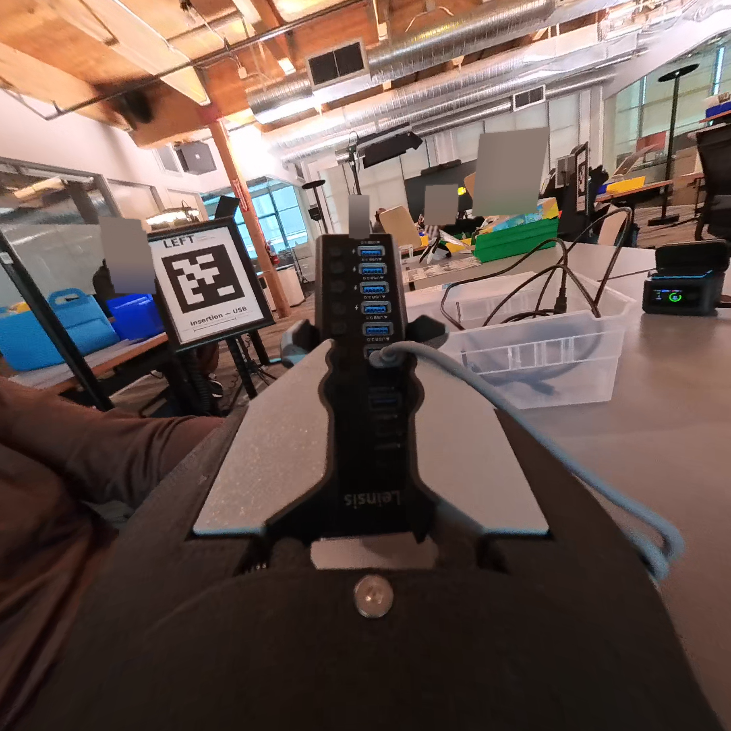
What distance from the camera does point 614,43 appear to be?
502.6cm

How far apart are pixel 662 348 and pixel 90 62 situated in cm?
570.7

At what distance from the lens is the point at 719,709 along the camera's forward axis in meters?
0.125

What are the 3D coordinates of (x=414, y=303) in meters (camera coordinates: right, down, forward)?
(0.082, -0.100, 0.536)

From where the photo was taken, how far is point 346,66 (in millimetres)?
3734

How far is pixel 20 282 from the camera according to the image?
106.8cm

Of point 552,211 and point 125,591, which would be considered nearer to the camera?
point 125,591

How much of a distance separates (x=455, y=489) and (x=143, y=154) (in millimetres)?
6636

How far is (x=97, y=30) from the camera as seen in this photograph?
2.887 meters

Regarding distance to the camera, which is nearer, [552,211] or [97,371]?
[552,211]

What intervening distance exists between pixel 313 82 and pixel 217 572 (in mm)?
4997

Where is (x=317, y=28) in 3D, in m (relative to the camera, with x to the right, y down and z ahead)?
(-0.567, -4.111, 4.098)

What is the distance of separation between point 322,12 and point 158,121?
296.2 cm

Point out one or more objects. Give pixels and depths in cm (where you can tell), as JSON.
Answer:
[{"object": "grey table", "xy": [655, 404], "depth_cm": 29.5}, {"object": "clear plastic bin", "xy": [538, 350]}, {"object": "black charger box", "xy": [688, 287], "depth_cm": 42.5}, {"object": "grey USB cable", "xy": [539, 442]}, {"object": "black hub", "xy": [354, 287], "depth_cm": 15.8}, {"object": "framed marker sign", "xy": [208, 283], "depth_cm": 82.8}]

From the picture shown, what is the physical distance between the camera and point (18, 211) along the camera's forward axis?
3.424 metres

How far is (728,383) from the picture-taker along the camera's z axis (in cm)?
29.7

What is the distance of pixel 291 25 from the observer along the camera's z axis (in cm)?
317.6

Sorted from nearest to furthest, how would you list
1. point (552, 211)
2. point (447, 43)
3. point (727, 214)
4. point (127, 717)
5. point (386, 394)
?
point (127, 717), point (386, 394), point (552, 211), point (727, 214), point (447, 43)
